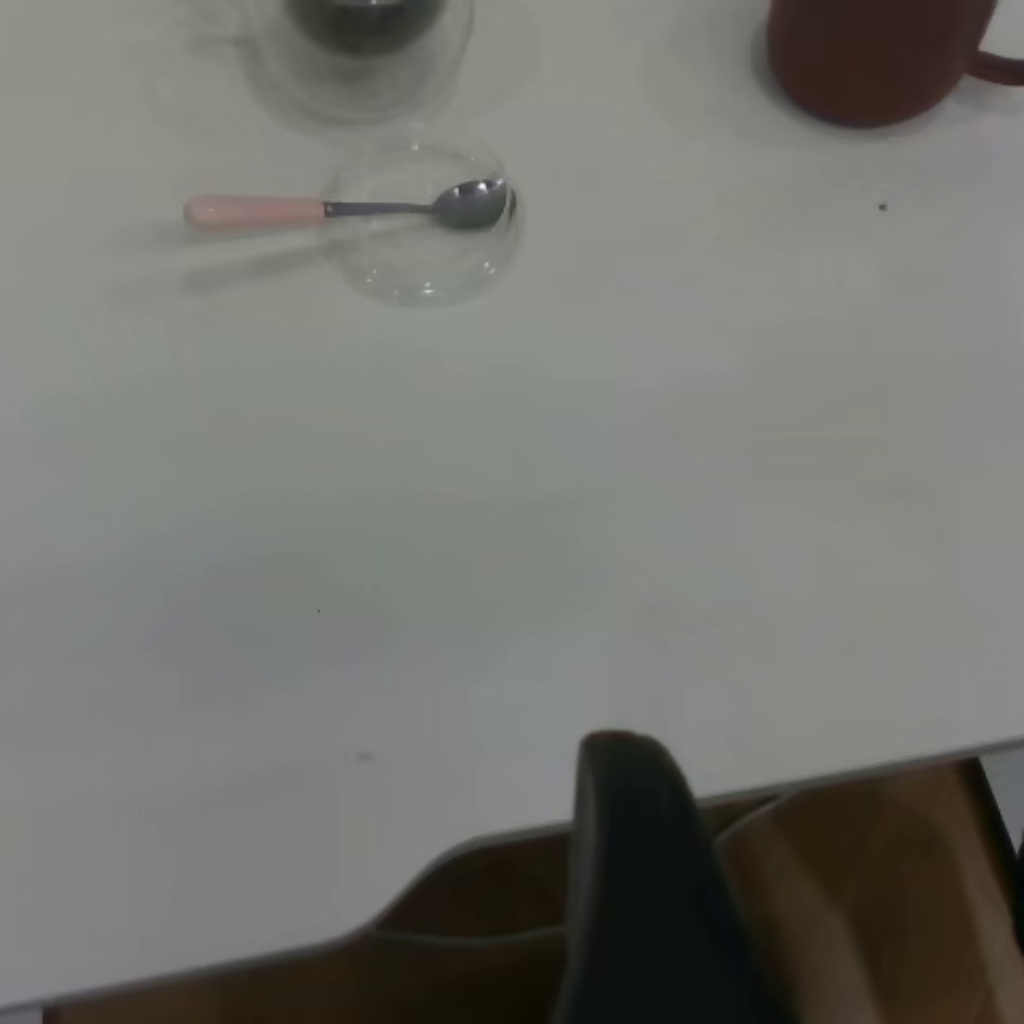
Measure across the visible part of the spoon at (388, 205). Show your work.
Actual span ≈ 14.2 cm
Opposite edges: (186, 207), (513, 204)
Apparent span = √((513 − 186)² + (207 − 204)²) = 327 px
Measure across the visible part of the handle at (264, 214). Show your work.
Actual span ≈ 6.1 cm
Opposite edges: (184, 214), (325, 214)
Apparent span = 325 − 184 = 141 px
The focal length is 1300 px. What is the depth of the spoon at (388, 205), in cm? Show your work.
Distance from the camera = focal length × actual span / apparent span = 1300 × 14.2 / 327 = 56.5 cm
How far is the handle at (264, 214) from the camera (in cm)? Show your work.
Distance from the camera = focal length × actual span / apparent span = 1300 × 6.1 / 141 = 56.2 cm
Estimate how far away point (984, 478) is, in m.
0.52
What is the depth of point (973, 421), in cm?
53.1
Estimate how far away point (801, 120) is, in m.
0.60
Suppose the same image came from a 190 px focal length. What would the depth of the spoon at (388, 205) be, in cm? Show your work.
Distance from the camera = focal length × actual span / apparent span = 190 × 14.2 / 327 = 8.3 cm
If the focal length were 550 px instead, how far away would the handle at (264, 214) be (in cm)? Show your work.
Distance from the camera = focal length × actual span / apparent span = 550 × 6.1 / 141 = 23.8 cm
